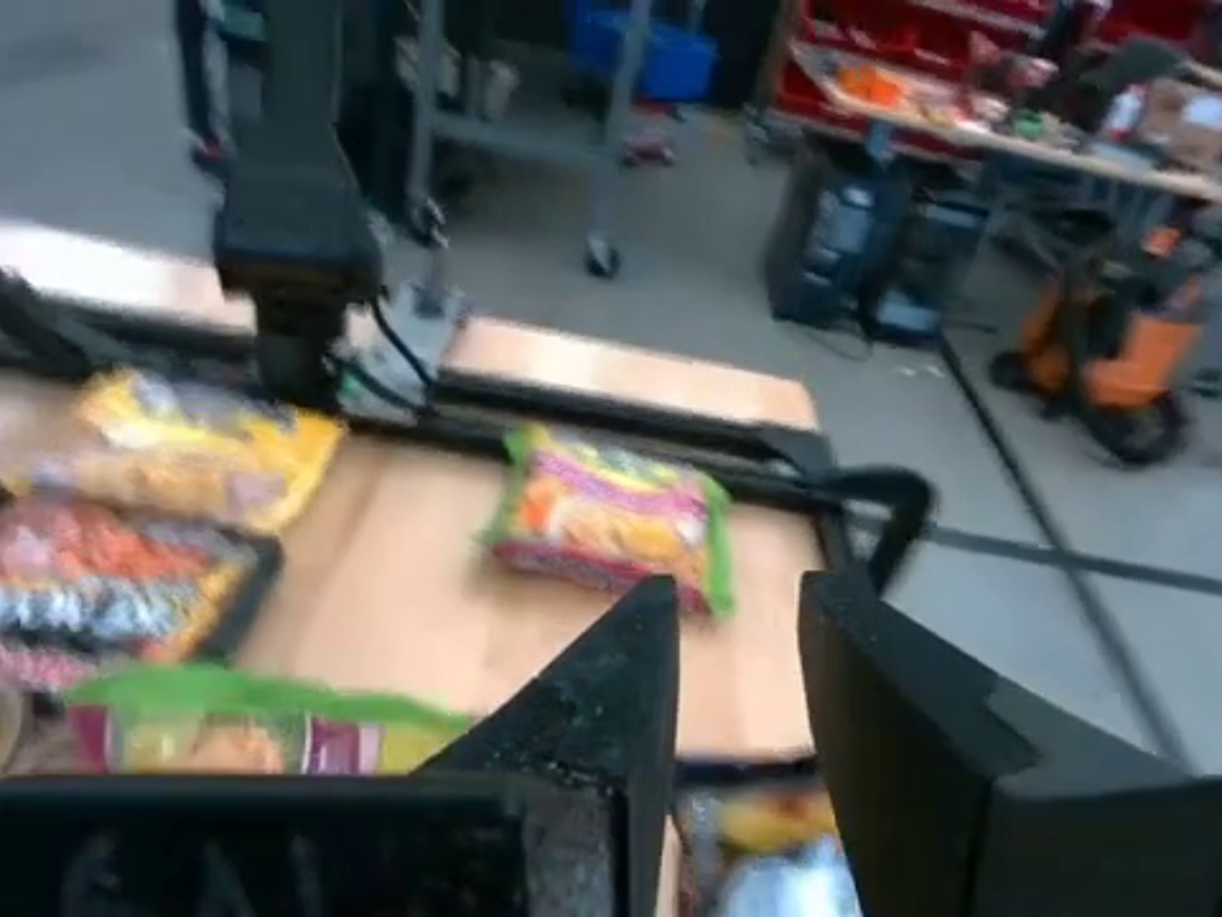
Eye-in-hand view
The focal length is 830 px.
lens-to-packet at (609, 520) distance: 0.481m
